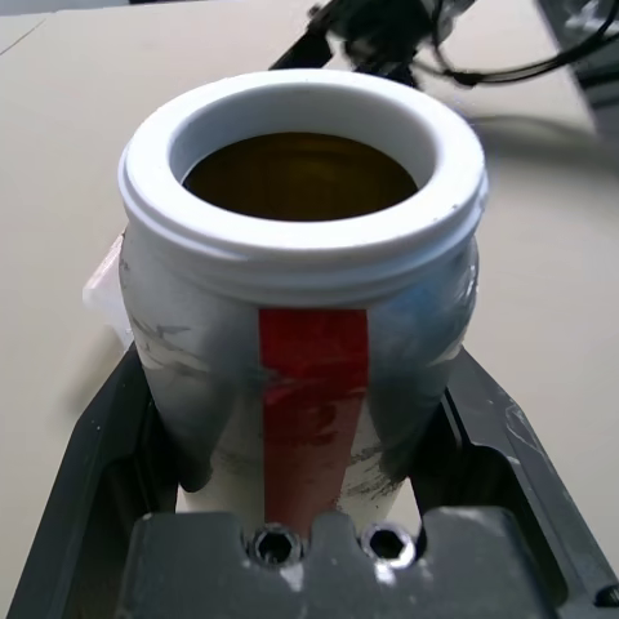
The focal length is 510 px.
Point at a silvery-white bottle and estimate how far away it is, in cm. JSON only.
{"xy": [312, 388], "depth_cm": 6.4}
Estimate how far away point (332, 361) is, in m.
0.062
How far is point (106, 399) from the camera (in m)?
0.090
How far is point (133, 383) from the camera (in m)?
0.093
